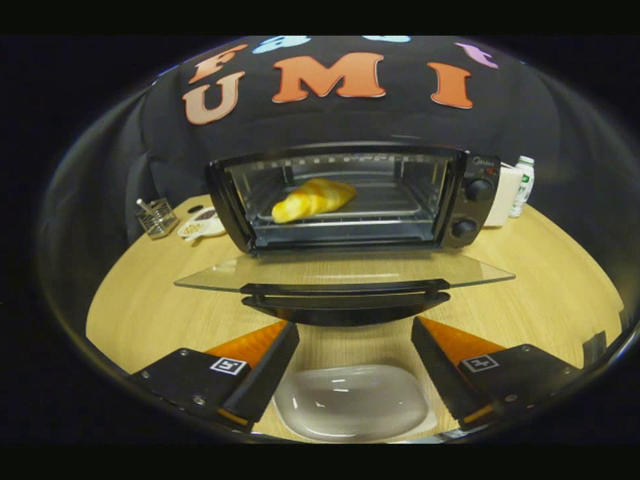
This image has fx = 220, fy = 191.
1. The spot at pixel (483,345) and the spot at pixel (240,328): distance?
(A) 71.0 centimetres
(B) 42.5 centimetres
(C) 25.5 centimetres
(C)
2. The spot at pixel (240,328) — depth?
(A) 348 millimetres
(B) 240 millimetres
(B)
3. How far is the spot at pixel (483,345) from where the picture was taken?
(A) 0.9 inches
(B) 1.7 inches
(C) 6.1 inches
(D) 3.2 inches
(D)
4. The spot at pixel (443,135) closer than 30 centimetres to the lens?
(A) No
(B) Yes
(A)
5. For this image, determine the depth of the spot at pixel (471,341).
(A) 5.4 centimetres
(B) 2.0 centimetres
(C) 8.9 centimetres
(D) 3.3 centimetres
(C)
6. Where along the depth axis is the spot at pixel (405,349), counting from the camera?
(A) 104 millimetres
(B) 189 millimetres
(B)
